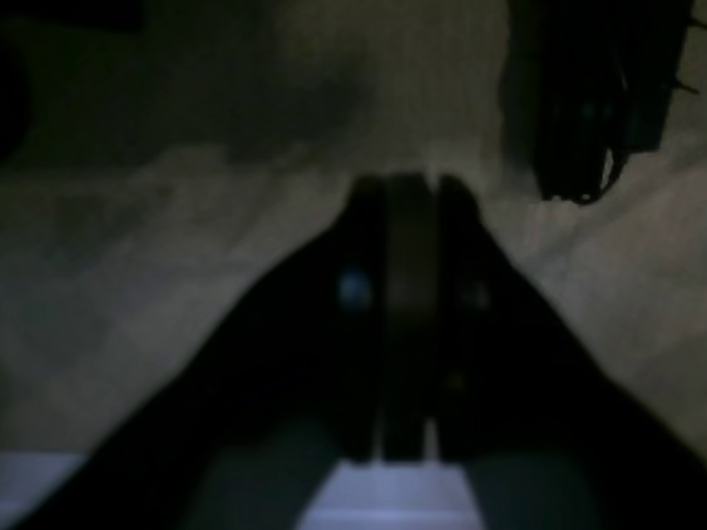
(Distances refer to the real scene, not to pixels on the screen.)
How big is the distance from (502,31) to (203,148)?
29.6 cm

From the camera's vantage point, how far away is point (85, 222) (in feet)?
2.424

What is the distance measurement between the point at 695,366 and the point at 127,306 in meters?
0.701

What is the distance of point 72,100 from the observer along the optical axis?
0.640 m

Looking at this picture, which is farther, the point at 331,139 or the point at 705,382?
the point at 705,382

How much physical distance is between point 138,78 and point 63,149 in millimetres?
124

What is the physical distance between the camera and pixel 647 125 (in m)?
0.555

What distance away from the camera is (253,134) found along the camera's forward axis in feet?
2.109

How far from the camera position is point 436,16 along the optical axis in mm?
544

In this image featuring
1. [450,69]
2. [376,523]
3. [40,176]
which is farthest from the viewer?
[376,523]

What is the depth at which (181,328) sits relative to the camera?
0.841 metres

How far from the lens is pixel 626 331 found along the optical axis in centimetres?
80.1

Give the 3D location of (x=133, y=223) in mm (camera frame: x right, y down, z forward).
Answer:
(-230, -44, 732)

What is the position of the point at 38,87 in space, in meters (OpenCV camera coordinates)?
(-0.285, -0.162, 0.635)

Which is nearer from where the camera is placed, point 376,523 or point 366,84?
point 366,84

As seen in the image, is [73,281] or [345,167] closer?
[345,167]

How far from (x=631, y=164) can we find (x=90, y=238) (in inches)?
22.33

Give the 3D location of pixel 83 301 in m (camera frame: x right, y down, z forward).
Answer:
(-0.316, 0.042, 0.822)

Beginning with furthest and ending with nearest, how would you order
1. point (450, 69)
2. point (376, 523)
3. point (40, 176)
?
point (376, 523) > point (40, 176) > point (450, 69)

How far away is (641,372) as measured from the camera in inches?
33.39

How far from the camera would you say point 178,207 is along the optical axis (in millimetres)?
712

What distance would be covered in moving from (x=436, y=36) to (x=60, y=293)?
53.5 cm

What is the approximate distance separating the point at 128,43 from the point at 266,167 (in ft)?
0.530
